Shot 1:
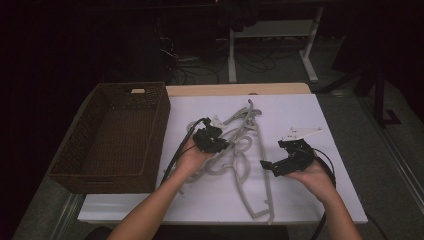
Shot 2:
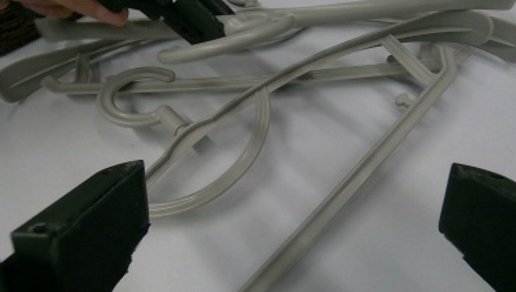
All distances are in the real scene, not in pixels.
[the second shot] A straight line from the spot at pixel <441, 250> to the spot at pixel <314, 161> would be 8.8 cm long.
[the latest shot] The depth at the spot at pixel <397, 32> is 22.1 cm.
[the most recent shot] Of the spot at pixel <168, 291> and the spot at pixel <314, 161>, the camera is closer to the spot at pixel <168, 291>.
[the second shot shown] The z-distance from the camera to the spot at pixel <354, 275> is 15.9 cm.
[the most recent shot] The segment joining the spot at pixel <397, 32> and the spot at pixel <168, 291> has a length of 23.2 cm.
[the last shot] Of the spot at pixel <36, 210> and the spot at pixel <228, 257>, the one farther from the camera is the spot at pixel <36, 210>.
